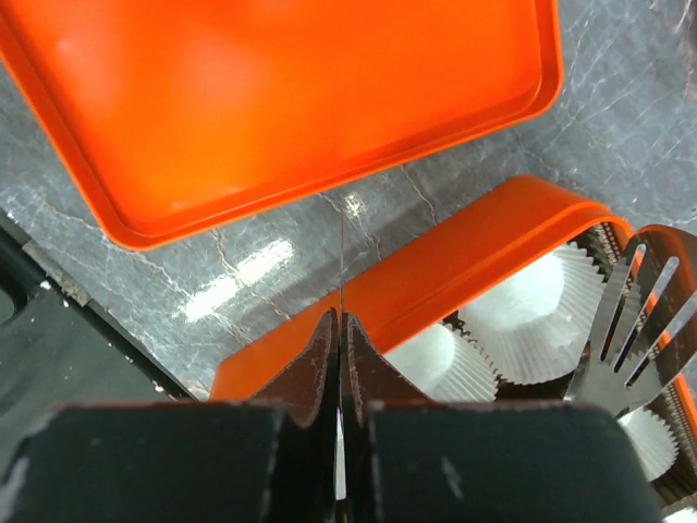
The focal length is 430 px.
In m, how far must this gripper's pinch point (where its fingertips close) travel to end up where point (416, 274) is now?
0.050

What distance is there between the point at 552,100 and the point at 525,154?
0.029 meters

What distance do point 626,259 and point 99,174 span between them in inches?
8.34

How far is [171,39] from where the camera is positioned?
0.538 ft

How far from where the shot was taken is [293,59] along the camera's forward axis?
172 mm

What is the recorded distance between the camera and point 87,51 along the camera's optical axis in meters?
0.162

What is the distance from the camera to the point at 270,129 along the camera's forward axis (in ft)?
0.595

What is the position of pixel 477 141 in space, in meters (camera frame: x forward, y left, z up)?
(0.194, -0.060, 0.056)

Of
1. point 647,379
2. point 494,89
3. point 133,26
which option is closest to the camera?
point 647,379

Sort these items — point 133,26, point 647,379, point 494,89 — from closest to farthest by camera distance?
point 647,379
point 133,26
point 494,89

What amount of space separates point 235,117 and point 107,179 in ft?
0.203

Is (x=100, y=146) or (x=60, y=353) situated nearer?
(x=100, y=146)

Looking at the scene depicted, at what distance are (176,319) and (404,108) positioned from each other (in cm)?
14.9

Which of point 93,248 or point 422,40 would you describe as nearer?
point 422,40

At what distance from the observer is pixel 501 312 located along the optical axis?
225mm

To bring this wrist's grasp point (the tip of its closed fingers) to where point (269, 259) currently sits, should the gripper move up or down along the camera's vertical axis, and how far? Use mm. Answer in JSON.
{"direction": "up", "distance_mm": 22}

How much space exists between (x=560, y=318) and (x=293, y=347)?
0.139 m

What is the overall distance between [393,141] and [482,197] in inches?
2.04

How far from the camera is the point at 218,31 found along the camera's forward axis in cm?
16.5

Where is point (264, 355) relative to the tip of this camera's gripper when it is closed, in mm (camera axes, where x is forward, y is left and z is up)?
(57, 38, -24)

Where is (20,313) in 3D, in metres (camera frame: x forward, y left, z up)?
(0.198, 0.154, -0.024)

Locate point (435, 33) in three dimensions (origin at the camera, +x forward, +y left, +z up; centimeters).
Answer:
(17.4, -3.6, 9.4)

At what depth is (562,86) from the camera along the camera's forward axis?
0.189 metres

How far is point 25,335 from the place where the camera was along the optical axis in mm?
206

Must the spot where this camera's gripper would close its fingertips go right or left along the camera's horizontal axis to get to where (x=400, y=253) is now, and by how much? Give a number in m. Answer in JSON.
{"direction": "right", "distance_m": 0.028}

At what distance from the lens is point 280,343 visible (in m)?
0.206
